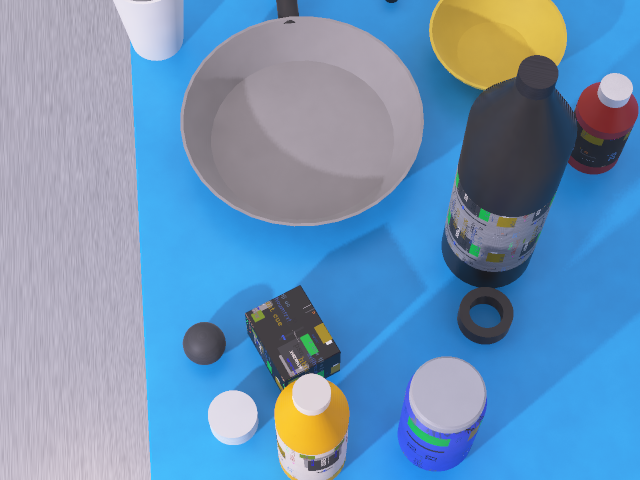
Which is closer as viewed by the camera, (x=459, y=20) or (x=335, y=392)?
(x=335, y=392)

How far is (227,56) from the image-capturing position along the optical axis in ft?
4.108

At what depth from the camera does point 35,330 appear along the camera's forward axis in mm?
1976

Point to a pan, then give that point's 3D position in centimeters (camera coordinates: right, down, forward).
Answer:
[301, 120], at (-1.9, -12.2, 125.4)

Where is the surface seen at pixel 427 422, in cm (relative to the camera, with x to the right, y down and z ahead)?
(8.7, 14.7, 99.0)

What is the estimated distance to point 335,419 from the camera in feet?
3.211

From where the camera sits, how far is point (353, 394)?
1134 mm

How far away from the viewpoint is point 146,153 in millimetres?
1242

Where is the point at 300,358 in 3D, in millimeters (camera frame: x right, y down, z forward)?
(-17, 105, 1092)

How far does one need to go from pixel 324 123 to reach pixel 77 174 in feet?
3.096

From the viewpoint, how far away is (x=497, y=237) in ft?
3.533

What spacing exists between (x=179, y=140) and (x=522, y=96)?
17.19 inches

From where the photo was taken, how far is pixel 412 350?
1.152m

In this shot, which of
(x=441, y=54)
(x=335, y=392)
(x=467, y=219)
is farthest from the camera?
(x=441, y=54)

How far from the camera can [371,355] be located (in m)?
1.150

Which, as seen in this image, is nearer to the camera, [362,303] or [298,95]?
[362,303]

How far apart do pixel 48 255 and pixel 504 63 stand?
3.311 ft

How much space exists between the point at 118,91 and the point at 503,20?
1.026 meters
